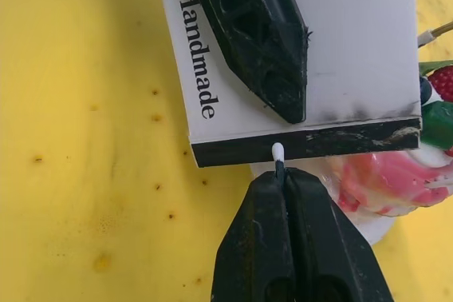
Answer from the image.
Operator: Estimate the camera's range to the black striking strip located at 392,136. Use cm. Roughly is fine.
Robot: 10 centimetres.
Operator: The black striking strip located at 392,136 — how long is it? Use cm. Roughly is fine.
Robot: 8 centimetres.
